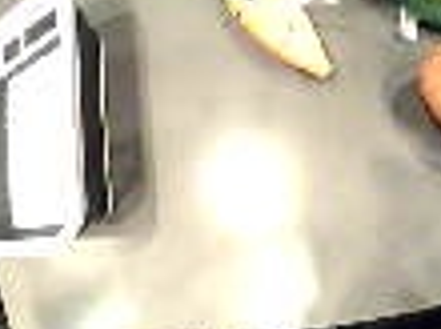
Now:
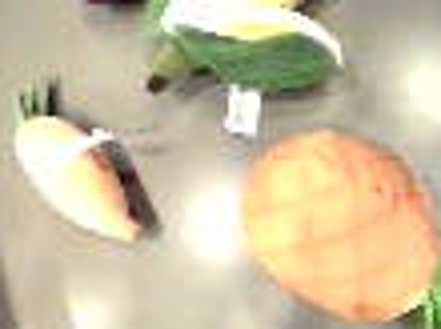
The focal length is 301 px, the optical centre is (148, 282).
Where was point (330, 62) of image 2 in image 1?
out of view
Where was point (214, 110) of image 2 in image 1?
[387, 19]
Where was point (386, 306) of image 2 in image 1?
out of view
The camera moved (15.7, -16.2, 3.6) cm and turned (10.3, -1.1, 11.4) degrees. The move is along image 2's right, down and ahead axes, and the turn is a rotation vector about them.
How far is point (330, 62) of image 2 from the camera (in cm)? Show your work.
In image 1: out of view, so can't triangulate
Estimated depth ≈ 12.5 cm
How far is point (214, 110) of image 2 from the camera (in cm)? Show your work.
In image 1: (387, 19)
Lens distortion: too large to triangulate
Estimated depth ≈ 20.4 cm
